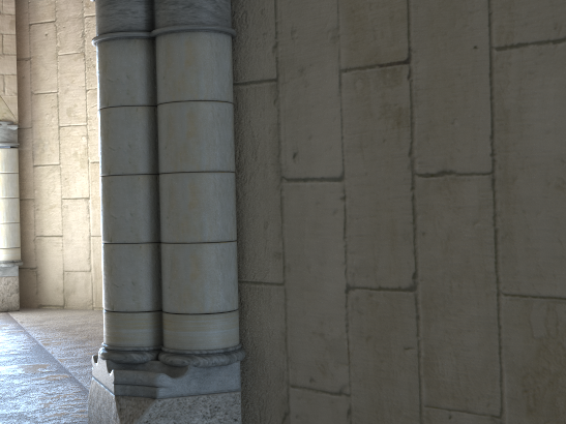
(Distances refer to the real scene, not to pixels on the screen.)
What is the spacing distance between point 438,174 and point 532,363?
587mm

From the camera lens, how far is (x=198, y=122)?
297 cm

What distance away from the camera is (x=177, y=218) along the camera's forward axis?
299 cm

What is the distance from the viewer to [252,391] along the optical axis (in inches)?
124

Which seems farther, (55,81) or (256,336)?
(55,81)

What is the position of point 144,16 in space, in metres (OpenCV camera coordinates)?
(-0.47, -0.66, 3.06)

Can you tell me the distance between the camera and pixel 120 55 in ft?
10.0

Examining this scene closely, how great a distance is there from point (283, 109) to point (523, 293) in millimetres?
990

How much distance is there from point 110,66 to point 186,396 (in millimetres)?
1131

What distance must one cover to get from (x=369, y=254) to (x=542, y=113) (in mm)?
673

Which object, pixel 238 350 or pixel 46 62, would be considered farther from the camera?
pixel 46 62

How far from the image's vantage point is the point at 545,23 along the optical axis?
8.16 ft

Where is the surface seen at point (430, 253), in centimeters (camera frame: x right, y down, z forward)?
(43, 12, 271)

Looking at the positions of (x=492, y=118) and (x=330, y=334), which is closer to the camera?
(x=492, y=118)

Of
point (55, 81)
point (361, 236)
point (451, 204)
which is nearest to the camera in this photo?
point (451, 204)

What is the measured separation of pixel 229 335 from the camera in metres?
3.03

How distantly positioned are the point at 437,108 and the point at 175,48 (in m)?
0.88

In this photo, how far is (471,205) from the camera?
2.63 m

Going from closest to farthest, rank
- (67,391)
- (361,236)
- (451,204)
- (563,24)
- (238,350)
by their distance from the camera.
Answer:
(563,24)
(451,204)
(361,236)
(238,350)
(67,391)

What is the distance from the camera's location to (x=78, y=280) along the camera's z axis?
332 inches

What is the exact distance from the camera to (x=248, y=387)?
3.16m

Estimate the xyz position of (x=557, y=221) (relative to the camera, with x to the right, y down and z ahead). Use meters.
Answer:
(0.72, 0.03, 2.48)

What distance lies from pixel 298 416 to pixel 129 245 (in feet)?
2.61
